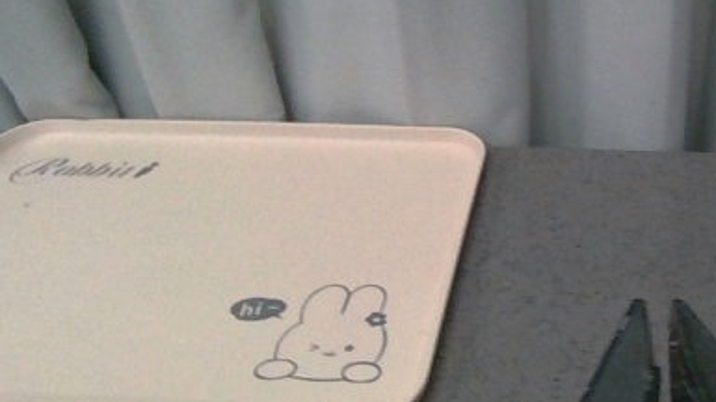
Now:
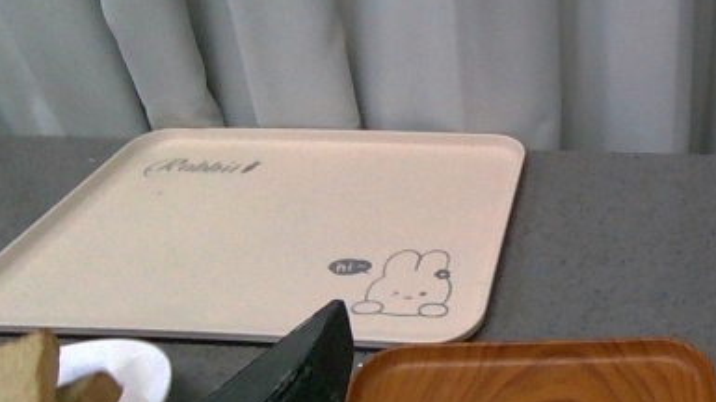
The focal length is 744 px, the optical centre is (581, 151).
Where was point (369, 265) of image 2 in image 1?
[282, 306]
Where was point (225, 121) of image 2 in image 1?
[119, 110]
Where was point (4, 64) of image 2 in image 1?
out of view
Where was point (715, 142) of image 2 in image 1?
[714, 135]
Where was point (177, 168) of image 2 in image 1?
[53, 171]
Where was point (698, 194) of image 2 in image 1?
[696, 205]
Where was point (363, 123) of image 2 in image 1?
[288, 112]
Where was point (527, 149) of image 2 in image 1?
[488, 146]
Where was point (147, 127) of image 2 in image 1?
[19, 118]
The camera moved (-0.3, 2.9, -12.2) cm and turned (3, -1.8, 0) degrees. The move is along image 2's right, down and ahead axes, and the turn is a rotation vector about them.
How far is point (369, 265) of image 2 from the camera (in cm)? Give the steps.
Match in image 1: (282, 306)
Lens distortion: small
Without the rotation = (282, 306) rotated by (-3, 1.8, 0) degrees = (305, 345)
Shift in y = 345 - 265 = 80 px
Pixels from centre = 345 - 151 = 194 px
Depth = (focal length * move down - pixels from centre * move ahead) / shift = (744 * 2.9 - 194 * (-12.2)) / 80 = (2157.6 - (-2366.8)) / 80 = 4524.4 / 80 = 56.6 cm
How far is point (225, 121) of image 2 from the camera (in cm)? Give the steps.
Match in image 1: (119, 110)
Lens distortion: small
Without the rotation = (119, 110) rotated by (-3, 1.8, 0) degrees = (151, 149)
Shift in x = 151 - 225 = -74 px
Pixels from centre = 151 - 581 = -430 px
Depth = (focal length * move right - pixels from centre * move ahead) / shift = (744 * (-0.3) - (-430) * (-12.2)) / (-74) = (-223.2 - 5246) / (-74) = -5469.2 / (-74) = 73.9 cm
